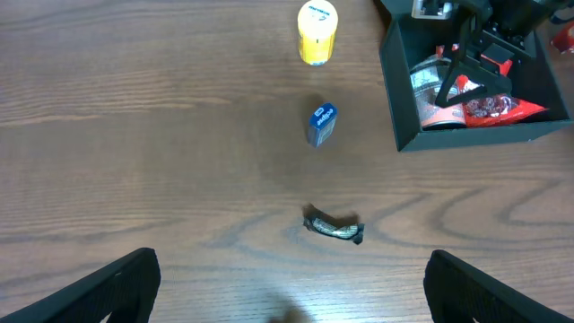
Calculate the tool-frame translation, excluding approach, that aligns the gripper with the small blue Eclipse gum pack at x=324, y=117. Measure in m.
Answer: right by 0.046 metres, down by 0.043 metres
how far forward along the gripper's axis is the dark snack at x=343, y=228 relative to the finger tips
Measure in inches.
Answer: 9.3 inches
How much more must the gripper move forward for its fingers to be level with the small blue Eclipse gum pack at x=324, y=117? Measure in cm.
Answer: 29.3 centimetres
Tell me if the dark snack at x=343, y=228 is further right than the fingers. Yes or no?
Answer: yes
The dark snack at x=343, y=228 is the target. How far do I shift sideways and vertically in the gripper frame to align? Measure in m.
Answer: right by 0.073 metres, down by 0.177 metres
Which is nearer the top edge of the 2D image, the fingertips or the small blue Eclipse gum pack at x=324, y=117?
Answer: the small blue Eclipse gum pack at x=324, y=117
